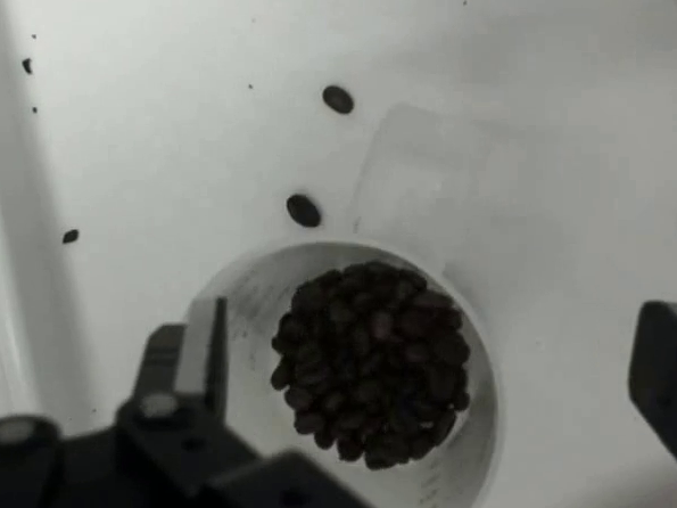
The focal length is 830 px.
1. Let me know the depth of point (x=72, y=313).
0.303 m
2. Let me know the depth of point (x=363, y=174).
0.286 m
3. Let me know the depth of point (x=551, y=65).
0.275 m
4. Let me know the depth of point (x=617, y=260).
0.272 m
